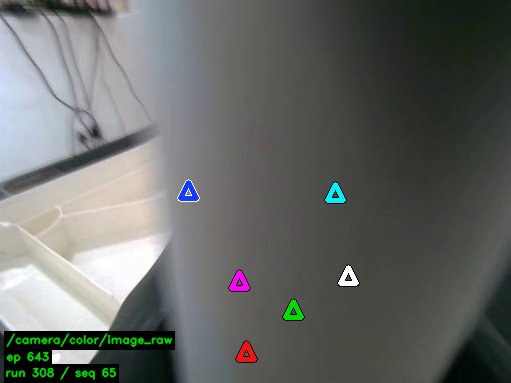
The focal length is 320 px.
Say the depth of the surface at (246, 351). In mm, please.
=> 69 mm
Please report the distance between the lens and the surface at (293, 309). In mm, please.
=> 63 mm
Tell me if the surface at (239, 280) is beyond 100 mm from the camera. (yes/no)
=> no
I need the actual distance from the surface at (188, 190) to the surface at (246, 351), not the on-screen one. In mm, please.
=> 37 mm
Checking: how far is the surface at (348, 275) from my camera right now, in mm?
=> 58 mm
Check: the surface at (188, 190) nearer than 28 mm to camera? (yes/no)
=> no
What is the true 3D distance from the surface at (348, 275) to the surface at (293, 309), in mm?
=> 13 mm
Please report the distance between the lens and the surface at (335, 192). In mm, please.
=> 52 mm
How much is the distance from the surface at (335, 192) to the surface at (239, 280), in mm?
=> 26 mm
